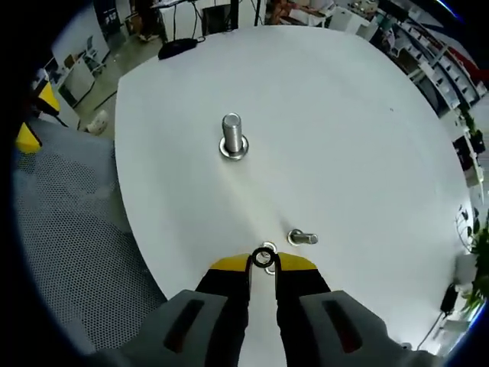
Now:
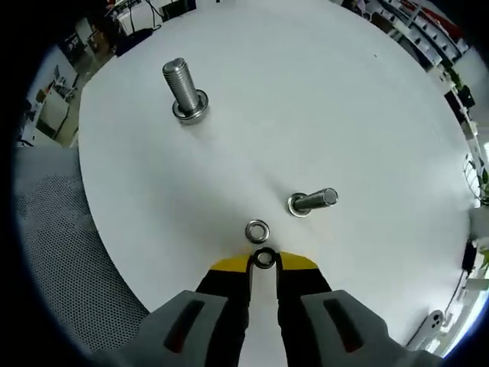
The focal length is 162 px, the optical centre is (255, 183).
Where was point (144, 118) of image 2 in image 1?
[189, 141]
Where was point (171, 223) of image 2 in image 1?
[203, 232]
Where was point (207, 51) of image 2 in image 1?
[249, 89]
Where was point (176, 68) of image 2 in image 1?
[234, 126]
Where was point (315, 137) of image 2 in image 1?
[319, 190]
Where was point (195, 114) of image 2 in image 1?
[237, 156]
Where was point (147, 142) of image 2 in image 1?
[190, 163]
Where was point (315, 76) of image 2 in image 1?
[333, 135]
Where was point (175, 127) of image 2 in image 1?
[216, 158]
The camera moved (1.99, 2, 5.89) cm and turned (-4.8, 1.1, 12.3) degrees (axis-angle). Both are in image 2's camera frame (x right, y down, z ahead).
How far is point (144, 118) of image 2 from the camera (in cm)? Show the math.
Match in image 1: (189, 141)
Lens distortion: too large to triangulate
Estimated depth ≈ 14.7 cm
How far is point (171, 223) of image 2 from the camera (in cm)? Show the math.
Match in image 1: (203, 232)
Lens distortion: too large to triangulate
Estimated depth ≈ 12.5 cm
